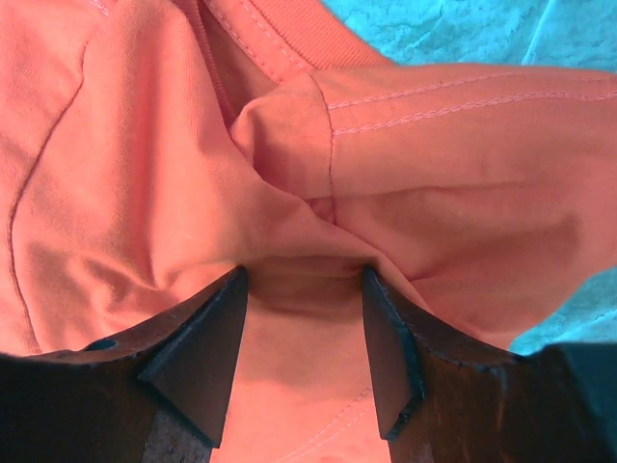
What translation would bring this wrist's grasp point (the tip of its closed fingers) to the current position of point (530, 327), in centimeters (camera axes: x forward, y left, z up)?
(0.0, -9.1, -2.1)

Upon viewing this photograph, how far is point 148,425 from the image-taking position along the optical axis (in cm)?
6.6

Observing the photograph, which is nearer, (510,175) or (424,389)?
(424,389)

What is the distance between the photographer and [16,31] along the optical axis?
12.2 centimetres

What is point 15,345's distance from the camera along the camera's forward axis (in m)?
0.154

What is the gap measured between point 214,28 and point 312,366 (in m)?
0.131

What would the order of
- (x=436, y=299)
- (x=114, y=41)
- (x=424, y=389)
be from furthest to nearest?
(x=436, y=299)
(x=114, y=41)
(x=424, y=389)

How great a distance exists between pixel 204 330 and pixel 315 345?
0.069m

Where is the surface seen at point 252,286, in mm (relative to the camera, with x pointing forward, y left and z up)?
(146, 25, -22)

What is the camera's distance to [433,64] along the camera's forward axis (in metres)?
0.123

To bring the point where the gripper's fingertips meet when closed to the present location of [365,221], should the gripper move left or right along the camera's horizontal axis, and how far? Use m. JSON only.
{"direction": "right", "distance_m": 0.023}

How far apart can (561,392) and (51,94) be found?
15.9 cm

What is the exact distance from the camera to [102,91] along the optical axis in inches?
4.81

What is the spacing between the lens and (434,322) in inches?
3.56

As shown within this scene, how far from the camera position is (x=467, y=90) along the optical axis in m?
0.121

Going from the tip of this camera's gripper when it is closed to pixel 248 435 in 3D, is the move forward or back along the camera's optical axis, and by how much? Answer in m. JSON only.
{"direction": "forward", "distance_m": 0.023}

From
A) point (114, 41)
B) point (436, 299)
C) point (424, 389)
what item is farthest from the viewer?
point (436, 299)

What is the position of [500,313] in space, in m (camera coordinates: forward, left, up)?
(0.146, -0.071, -0.032)

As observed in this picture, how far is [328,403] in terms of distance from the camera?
0.163 meters

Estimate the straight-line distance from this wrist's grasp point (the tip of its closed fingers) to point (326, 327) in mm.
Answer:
23

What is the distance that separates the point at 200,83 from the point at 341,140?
49mm

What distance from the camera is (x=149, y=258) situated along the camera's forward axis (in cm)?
14.3

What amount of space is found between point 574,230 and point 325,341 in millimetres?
101

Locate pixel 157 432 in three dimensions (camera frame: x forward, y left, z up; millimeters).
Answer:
(70, 29, -38)

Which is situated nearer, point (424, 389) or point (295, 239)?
point (424, 389)

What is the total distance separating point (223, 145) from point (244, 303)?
0.190ft
